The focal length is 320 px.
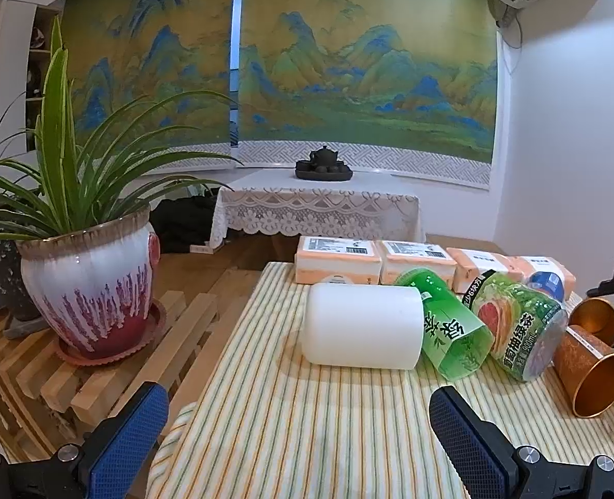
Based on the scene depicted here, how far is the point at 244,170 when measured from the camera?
1.80m

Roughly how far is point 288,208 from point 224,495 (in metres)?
1.03

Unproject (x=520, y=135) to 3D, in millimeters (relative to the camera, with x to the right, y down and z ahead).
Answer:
(1207, -693, 1428)

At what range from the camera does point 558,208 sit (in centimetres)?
112.0

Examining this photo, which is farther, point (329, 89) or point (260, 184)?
point (329, 89)

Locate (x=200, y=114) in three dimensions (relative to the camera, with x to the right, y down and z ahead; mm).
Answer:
(-615, -819, 1694)

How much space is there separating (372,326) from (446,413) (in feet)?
0.51

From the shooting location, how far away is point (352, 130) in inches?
66.53

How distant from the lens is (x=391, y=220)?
109.6cm

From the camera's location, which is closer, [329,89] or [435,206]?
[329,89]

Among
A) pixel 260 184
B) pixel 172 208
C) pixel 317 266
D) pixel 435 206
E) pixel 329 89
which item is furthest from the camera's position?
pixel 435 206

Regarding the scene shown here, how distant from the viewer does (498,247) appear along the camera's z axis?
169.0cm

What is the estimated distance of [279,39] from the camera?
1523mm

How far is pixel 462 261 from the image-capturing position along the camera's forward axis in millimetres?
425

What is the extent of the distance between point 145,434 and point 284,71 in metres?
1.86

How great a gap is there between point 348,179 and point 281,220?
38.6 centimetres

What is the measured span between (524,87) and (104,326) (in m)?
2.04

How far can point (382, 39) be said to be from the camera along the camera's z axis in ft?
4.83

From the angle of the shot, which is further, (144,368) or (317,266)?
(317,266)

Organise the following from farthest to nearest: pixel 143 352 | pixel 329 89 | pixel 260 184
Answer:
1. pixel 329 89
2. pixel 260 184
3. pixel 143 352

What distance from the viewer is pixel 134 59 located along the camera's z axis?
1.58 metres

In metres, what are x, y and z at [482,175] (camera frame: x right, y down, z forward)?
(1.051, -0.475, 1.680)

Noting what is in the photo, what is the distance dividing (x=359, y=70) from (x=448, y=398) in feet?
5.99
